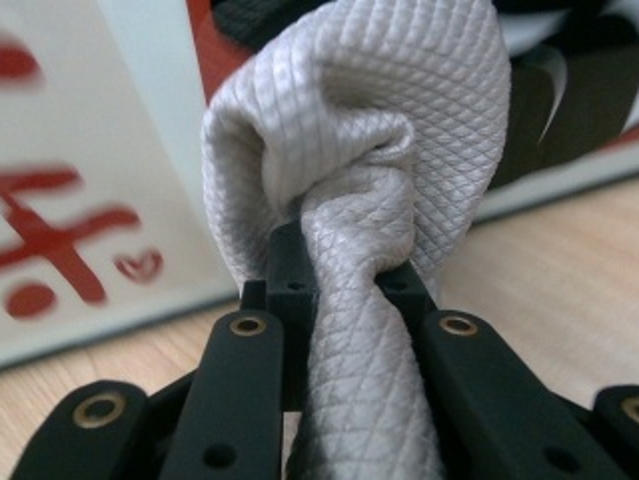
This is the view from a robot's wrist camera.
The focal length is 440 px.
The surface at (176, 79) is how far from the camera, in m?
0.087
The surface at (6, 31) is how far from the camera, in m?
0.073
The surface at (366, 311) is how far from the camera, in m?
0.075
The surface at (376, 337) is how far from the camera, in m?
0.071
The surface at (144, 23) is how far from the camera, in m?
0.082
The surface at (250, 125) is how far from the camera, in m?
0.082
